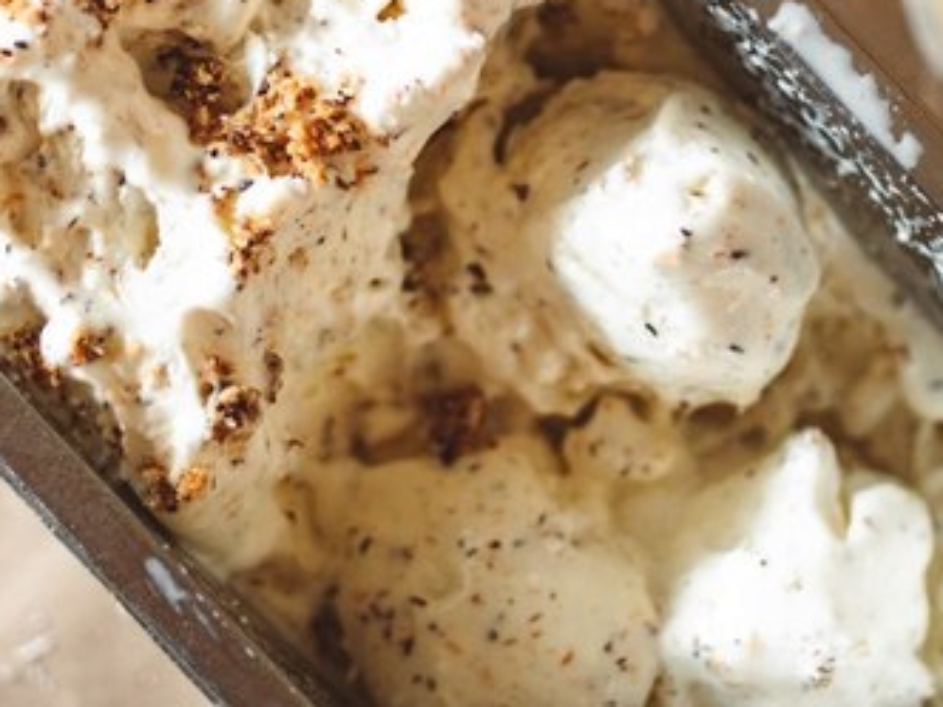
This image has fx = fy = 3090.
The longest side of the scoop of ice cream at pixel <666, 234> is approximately 45 millimetres.
